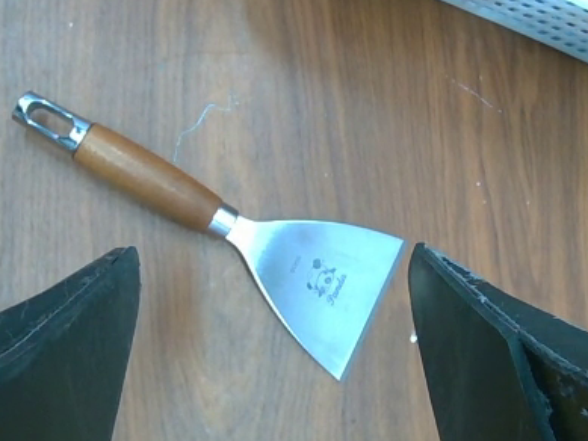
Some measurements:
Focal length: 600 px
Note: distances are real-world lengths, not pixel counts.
A straight line from point <200, 38> to point <34, 191> would be 13 cm long.
Point <40, 203> appears at a camera distance of 30 cm.
The estimated depth of point <327, 148> from the camera is 35 cm.
From the viewpoint of this photo, point <200, 38> is 34 cm away.
